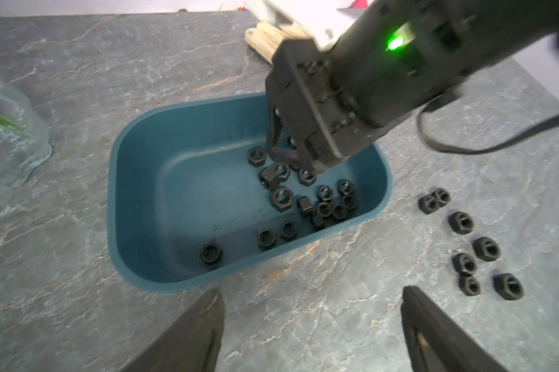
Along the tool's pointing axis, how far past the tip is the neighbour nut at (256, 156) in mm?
195
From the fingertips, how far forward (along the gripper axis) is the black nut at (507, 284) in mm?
105
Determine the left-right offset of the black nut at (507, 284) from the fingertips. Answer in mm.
221 right
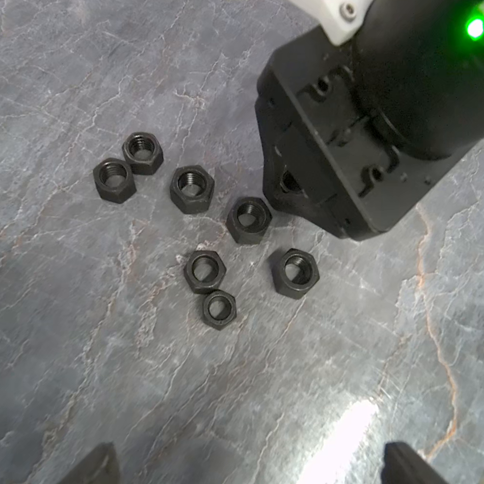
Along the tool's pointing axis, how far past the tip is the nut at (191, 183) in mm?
145
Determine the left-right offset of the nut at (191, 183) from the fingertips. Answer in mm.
34 left
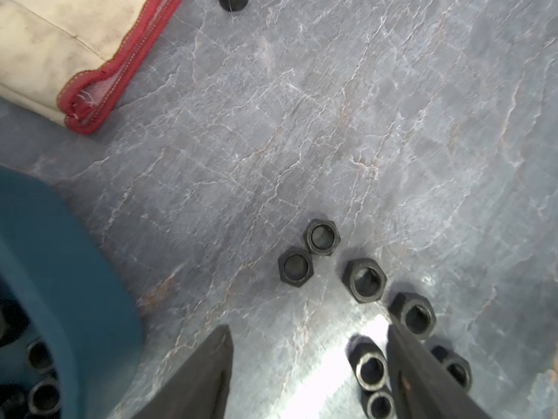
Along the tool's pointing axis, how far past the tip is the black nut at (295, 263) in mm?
57
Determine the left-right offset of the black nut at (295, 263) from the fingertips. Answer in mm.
7 left
